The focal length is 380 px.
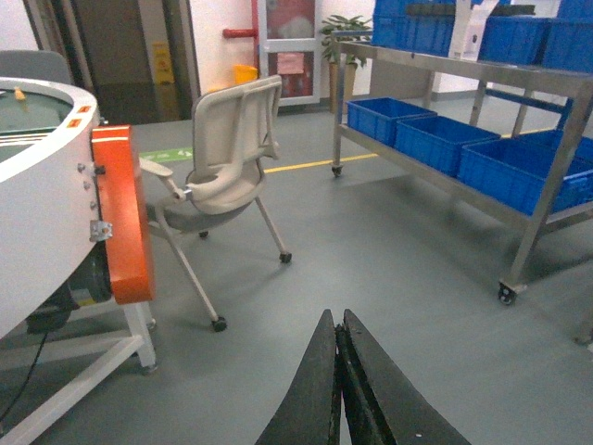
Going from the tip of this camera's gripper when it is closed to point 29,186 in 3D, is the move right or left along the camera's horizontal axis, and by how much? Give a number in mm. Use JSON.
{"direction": "left", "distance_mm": 490}

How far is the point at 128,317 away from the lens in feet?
3.745

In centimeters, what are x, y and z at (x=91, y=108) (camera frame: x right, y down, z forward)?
(-57.8, -33.7, 100.6)

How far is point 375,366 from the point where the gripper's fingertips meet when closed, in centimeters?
2.4

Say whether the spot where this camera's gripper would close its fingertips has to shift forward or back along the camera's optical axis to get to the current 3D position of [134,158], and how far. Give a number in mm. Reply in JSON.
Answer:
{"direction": "forward", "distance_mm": 831}

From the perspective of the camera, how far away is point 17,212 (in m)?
0.626

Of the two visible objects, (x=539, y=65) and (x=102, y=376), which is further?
(x=539, y=65)

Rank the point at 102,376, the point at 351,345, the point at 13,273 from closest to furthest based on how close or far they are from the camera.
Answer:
1. the point at 351,345
2. the point at 13,273
3. the point at 102,376

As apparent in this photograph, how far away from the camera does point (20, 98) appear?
1.252 metres

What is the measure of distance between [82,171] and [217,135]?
1.420 feet

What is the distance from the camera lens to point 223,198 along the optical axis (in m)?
1.301

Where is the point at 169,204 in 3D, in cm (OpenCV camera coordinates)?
(-45.1, -9.3, 124.1)

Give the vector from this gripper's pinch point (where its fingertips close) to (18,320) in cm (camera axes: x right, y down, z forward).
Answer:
(-50.1, 12.8, 53.9)

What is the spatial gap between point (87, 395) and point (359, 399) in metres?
1.412

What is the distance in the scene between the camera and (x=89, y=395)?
3.929 ft

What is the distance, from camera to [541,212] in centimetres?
134.6

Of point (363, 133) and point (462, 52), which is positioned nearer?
point (462, 52)

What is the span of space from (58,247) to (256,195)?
0.805 metres

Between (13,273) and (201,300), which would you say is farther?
(201,300)

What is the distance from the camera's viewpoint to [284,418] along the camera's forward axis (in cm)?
6.5

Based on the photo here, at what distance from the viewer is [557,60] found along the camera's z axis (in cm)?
145.9

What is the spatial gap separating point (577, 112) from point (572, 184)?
354 millimetres

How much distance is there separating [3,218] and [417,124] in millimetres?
1980

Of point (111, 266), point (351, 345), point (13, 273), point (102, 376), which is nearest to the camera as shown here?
point (351, 345)

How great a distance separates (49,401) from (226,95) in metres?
0.960

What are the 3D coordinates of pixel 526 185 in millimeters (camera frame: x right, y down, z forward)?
(841, -178, 1421)

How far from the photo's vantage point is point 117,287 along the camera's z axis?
2.902ft
